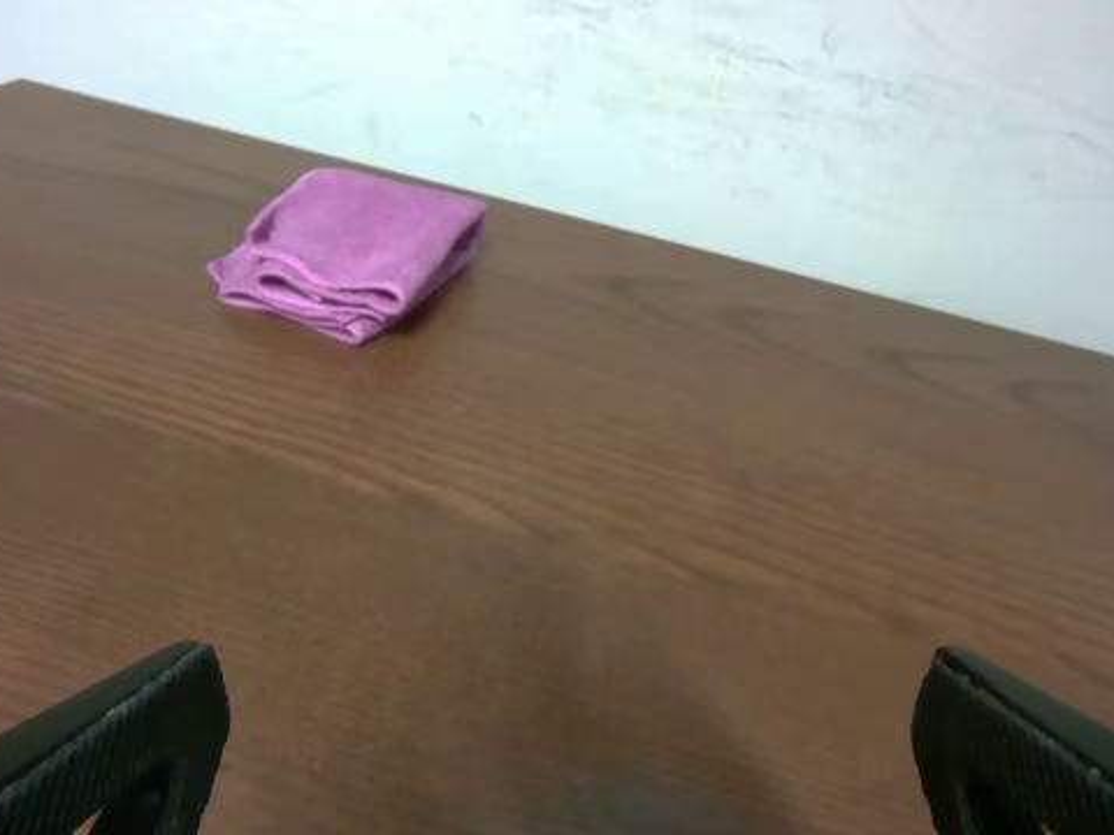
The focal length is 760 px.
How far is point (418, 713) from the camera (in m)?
0.259
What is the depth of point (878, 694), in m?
0.301
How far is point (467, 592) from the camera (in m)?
0.303
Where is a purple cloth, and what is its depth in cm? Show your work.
Position in the image: (360, 240)
Edge pixels: (248, 232), (449, 279)
Size in pixels = sqrt((449 - 248)^2 + (279 - 232)^2) = 206 px
Physical size: about 11.7 cm
Depth = focal length * physical size / size in pixels = 760 * 11.7 / 206 = 43.2 cm
